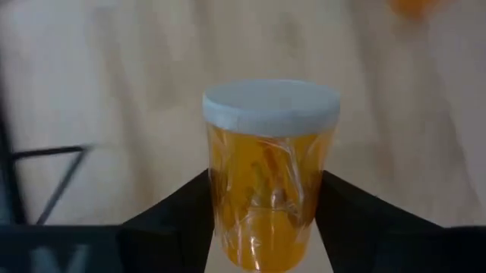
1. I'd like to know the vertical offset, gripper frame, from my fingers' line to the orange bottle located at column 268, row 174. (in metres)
Up 0.020 metres
